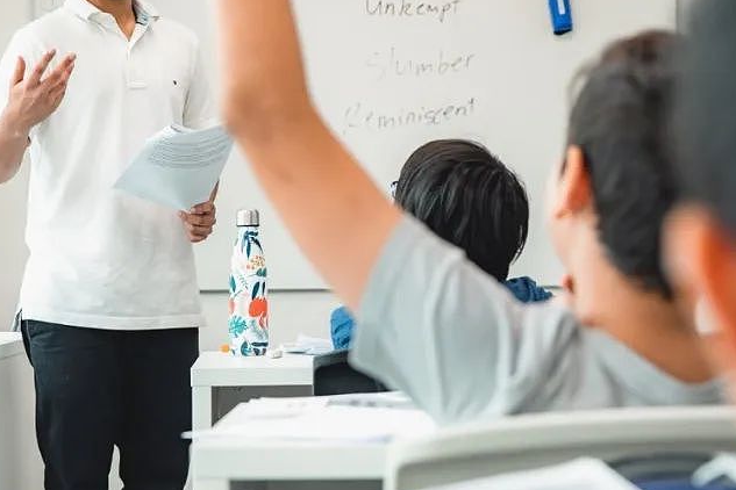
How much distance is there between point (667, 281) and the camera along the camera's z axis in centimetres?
95

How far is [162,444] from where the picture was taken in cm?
289

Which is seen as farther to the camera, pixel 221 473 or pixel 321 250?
pixel 221 473

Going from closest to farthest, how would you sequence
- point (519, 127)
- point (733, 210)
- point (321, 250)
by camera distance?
point (733, 210), point (321, 250), point (519, 127)

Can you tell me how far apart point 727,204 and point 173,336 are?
262 cm

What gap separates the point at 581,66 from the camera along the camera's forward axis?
1057mm

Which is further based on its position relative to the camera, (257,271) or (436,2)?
(436,2)

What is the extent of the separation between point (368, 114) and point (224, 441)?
3.09 meters

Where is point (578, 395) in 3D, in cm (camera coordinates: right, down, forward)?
(17, 12, 100)

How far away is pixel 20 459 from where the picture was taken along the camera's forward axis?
13.5ft

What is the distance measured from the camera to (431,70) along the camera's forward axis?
14.0 feet

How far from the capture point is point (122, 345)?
2875 mm

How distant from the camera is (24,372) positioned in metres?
4.34

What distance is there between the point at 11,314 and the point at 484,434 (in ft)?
12.5

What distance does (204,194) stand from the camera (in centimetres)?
274

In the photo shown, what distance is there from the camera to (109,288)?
9.26 feet

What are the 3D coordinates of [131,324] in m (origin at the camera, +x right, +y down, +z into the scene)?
(-0.53, 0.18, 2.83)

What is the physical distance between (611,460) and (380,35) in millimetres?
3597

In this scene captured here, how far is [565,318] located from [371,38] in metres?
3.38

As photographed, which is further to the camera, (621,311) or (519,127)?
(519,127)

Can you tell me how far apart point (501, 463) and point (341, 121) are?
139 inches

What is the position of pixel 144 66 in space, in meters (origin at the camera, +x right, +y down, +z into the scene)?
(-0.53, -0.42, 2.96)

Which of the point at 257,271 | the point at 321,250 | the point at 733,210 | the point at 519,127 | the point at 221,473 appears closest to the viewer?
the point at 733,210
